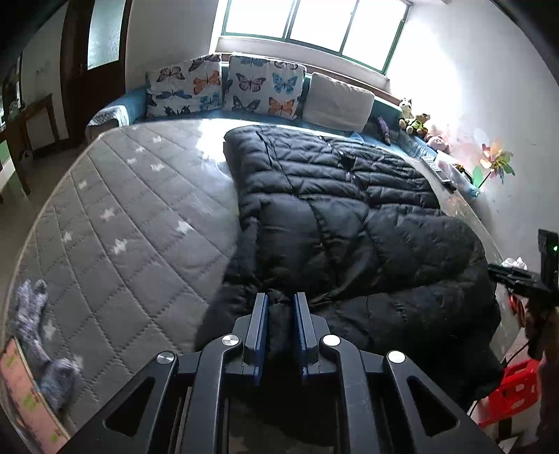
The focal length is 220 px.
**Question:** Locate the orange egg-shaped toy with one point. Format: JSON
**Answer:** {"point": null}

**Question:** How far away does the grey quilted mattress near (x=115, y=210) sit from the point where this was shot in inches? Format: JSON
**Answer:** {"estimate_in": 9.2}

